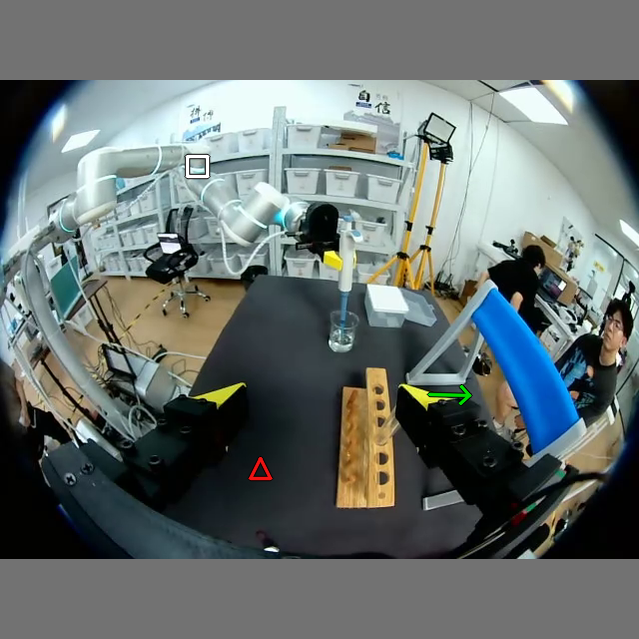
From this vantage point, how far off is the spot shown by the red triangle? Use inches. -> 10.6 inches
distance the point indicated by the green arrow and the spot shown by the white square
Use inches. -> 41.3 inches
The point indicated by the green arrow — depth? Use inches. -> 15.4 inches
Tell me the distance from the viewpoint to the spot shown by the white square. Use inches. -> 19.1 inches
